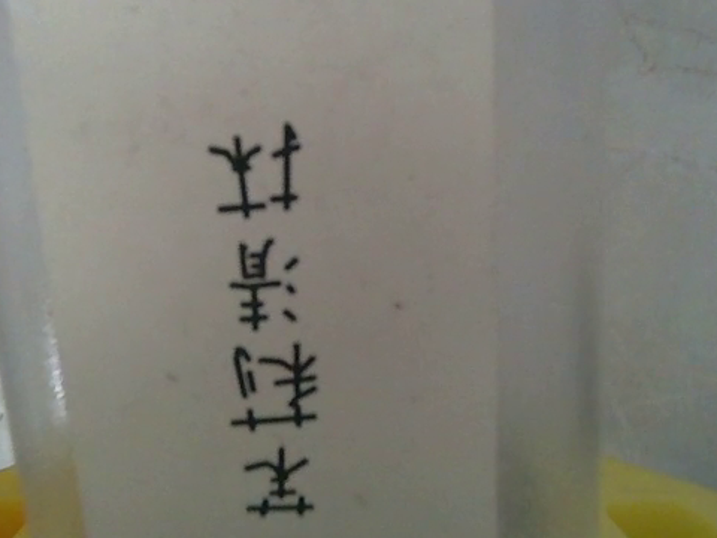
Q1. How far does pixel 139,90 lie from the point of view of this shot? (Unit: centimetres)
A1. 3.9 centimetres

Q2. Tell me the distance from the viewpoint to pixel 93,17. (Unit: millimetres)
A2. 38 millimetres

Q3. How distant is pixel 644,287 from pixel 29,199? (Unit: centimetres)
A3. 9.2 centimetres

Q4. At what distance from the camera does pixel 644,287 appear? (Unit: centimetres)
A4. 9.9 centimetres

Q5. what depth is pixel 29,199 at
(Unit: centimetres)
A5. 4.1 centimetres

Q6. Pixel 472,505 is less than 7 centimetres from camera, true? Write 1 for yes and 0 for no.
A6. 1

